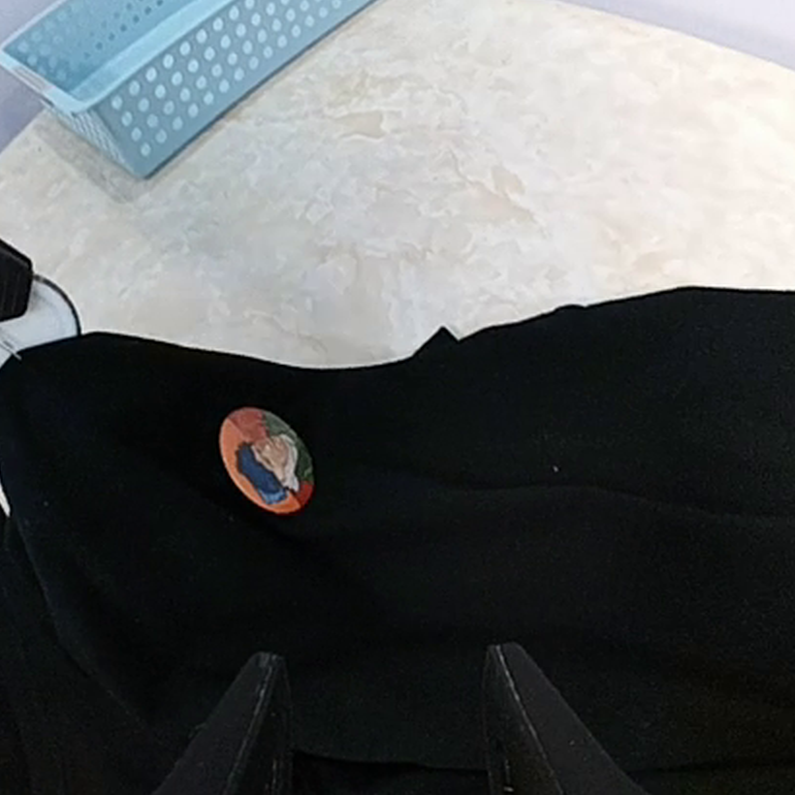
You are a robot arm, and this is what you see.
> As seen in this image, should the gripper go down or up to line up with the light-blue basket at pixel (144, 99)?
Up
> Say left or right: where is the gripper relative to the light-blue basket at pixel (144, 99) in the picture?
Right
> If the light-blue basket at pixel (144, 99) were pushed to the garment at pixel (708, 499), would it move closer to the viewer or farther from the viewer?
Closer
> As seen in the picture, which way should the gripper move horizontally to make room between itself and the garment at pixel (708, 499)?
Left
